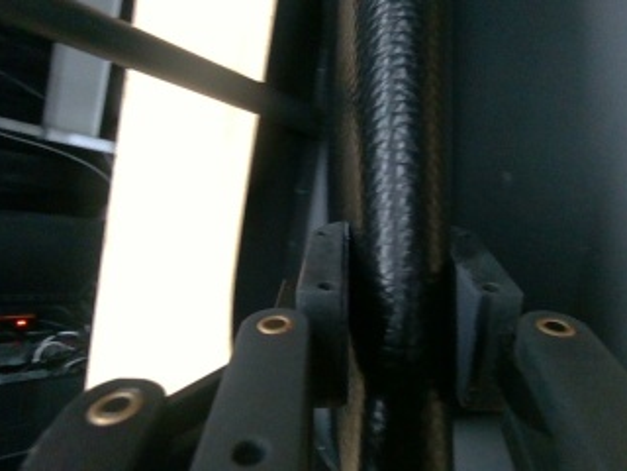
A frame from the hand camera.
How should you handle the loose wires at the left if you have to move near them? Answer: Move slowly and keep your fingers clear so you don't snag or pull them.
If I'm looking through this camera, how far away is the upright post located at (394,195)? Answer: 91 mm
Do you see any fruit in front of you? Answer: No, there isn't any.
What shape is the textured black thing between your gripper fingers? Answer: It is long and rounded, like a tube or cylinder.
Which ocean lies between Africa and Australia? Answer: The Indian Ocean
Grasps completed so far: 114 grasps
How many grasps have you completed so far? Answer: 114 grasps
